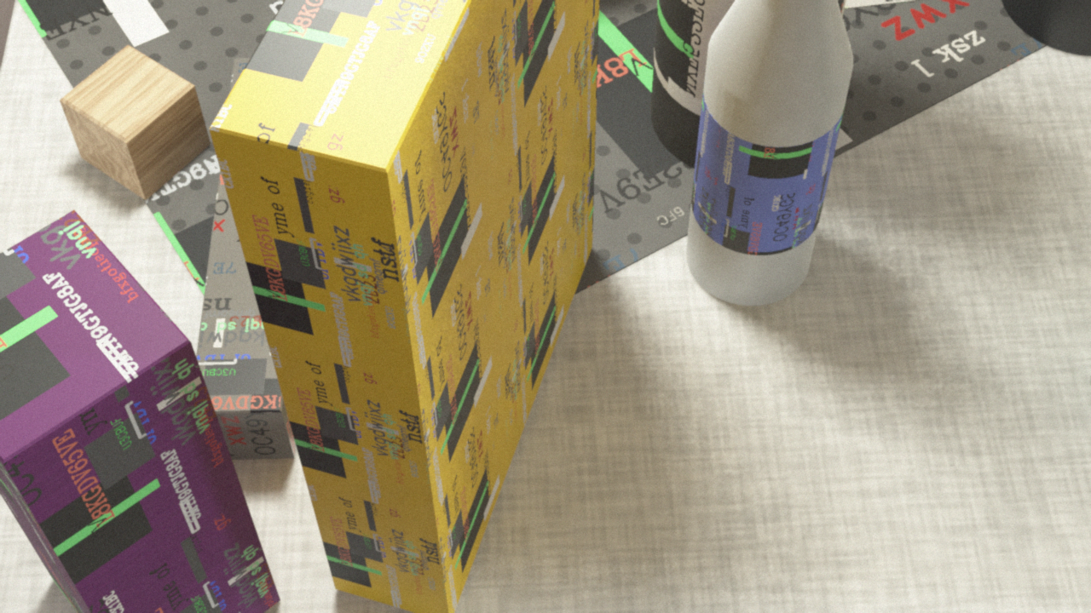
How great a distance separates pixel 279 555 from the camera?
67.6cm

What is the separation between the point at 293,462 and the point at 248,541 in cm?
9.3

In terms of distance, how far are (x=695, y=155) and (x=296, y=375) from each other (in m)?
0.324

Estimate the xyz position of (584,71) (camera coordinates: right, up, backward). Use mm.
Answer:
(16, 95, -639)

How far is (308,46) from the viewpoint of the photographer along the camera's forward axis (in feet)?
1.448

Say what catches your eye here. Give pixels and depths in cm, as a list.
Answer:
- block [136,121]: 75.5 cm

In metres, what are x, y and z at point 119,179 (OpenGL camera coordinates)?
(-0.213, 0.064, -0.787)

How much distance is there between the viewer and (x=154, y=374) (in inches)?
19.68

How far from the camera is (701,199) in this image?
0.710 m

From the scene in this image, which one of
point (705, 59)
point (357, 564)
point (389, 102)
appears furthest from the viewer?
point (705, 59)

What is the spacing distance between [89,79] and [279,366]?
1.028ft

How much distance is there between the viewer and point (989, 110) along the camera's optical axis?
32.23 inches

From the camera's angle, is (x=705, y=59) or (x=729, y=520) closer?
(x=729, y=520)

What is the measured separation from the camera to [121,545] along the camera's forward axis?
55.1cm

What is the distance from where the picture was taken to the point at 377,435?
539 millimetres

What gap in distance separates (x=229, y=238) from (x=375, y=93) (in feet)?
1.006

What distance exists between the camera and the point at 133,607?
1.917 ft

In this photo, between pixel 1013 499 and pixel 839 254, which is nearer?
pixel 1013 499
